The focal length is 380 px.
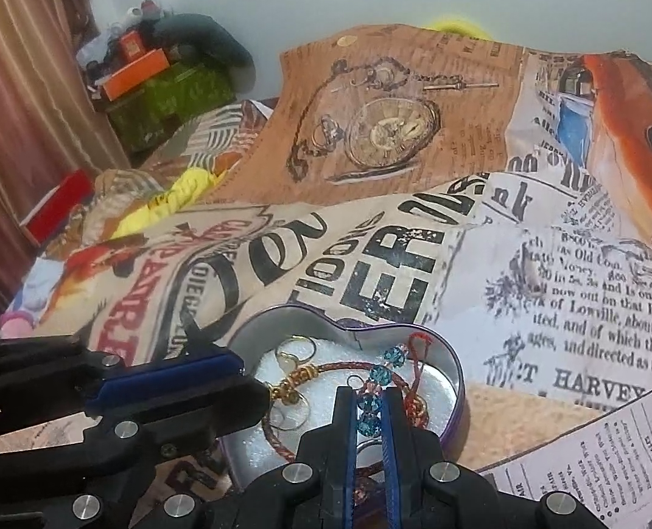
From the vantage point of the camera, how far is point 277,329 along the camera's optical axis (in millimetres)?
168

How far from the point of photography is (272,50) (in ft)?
4.720

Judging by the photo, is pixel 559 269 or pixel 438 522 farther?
pixel 559 269

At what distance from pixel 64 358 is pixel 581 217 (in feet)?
1.130

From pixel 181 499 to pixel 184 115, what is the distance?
163.1 cm

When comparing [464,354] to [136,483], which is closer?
[136,483]

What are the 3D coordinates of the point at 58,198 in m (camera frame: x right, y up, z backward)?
(-0.860, 0.236, -0.970)

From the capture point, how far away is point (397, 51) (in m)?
0.498

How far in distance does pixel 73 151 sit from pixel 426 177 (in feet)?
5.758

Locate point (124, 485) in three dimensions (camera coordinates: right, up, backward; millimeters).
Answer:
(-49, -49, -67)

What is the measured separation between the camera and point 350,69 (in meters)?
0.508

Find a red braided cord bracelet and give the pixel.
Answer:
(313,371)

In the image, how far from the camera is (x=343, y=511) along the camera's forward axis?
2.59 inches

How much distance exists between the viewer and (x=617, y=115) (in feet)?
1.279

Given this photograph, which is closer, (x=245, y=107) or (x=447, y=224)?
(x=447, y=224)

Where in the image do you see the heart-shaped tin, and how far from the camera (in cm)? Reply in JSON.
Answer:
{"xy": [438, 359], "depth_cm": 13.8}

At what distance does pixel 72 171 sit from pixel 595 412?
77.44 inches

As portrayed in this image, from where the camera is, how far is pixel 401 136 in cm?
45.2

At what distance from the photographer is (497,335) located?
0.535 feet
